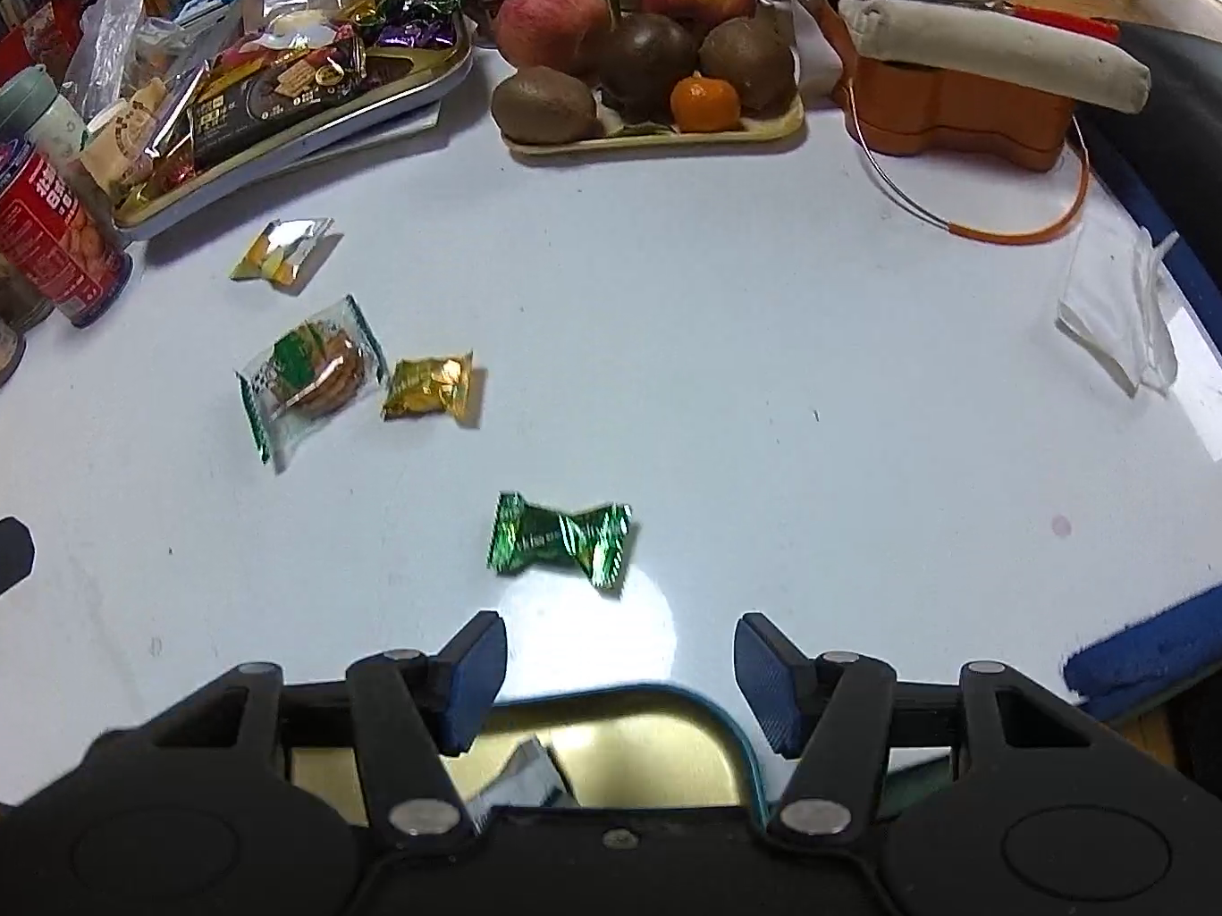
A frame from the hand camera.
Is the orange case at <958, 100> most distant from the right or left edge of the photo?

left

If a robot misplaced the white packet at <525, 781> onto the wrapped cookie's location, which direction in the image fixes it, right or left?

right

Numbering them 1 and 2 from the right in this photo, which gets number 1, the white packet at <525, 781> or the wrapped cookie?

the white packet

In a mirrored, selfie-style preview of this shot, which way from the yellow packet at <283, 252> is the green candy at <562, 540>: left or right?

left

